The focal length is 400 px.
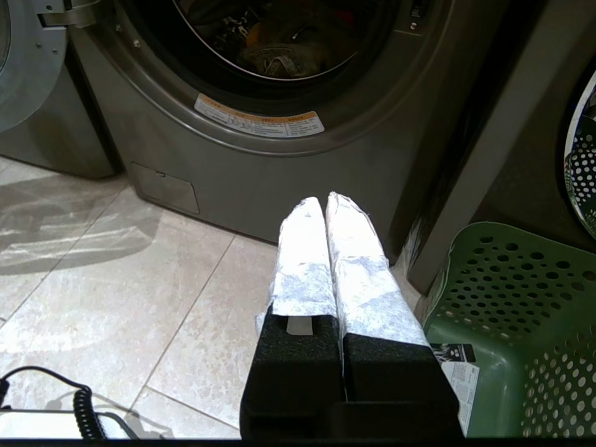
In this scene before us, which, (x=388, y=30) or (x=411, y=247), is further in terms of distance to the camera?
(x=411, y=247)

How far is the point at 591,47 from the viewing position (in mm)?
419

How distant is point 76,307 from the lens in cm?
85.7

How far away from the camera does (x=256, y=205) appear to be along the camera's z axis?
0.863m

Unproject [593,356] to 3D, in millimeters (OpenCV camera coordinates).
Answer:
(453, 204, 610)

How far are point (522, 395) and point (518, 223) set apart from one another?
1.167 feet

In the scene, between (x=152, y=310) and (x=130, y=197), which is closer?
(x=152, y=310)

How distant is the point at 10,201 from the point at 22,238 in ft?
0.461

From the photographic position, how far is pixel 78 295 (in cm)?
87.3

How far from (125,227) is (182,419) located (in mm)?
491

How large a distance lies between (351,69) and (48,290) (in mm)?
797

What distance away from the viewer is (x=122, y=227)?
38.92 inches

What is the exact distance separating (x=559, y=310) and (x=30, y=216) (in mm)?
1193

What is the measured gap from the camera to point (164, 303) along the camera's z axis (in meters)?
0.870

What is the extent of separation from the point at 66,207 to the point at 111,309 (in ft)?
1.129

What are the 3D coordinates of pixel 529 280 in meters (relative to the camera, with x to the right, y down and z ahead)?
(0.395, 0.097, 0.679)

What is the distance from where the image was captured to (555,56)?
1.446ft

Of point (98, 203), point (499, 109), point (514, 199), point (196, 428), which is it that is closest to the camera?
point (499, 109)

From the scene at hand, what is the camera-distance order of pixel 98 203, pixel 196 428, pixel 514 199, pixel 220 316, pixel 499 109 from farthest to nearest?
pixel 98 203 > pixel 220 316 > pixel 196 428 > pixel 514 199 > pixel 499 109

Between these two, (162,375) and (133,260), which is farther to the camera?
(133,260)

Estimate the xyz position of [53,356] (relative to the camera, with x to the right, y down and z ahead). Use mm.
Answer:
(-497, 269, 791)

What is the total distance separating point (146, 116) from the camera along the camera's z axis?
77.2 cm

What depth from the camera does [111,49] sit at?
0.694 m
